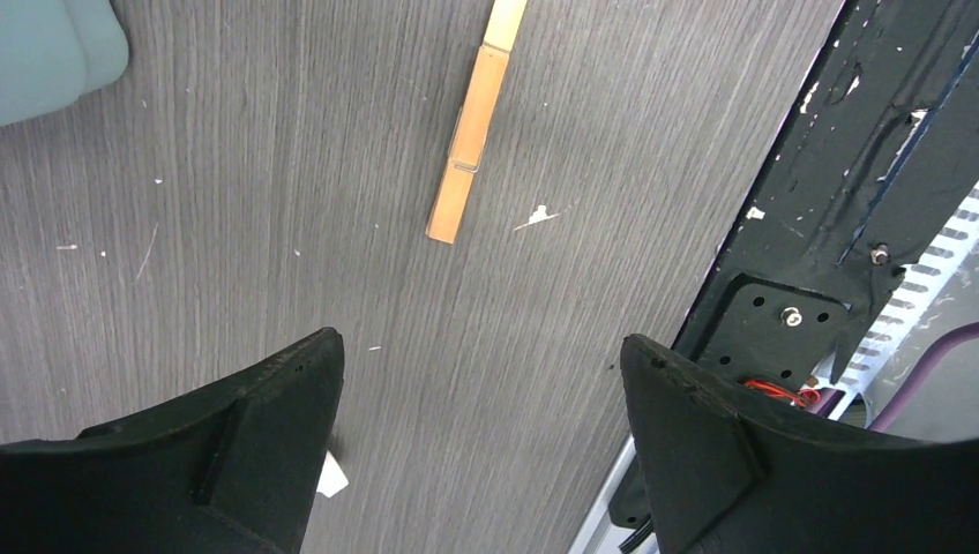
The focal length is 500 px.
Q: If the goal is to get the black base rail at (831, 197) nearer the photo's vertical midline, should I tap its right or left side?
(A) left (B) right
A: B
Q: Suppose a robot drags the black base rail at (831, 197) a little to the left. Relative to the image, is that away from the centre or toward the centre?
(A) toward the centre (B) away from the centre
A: A
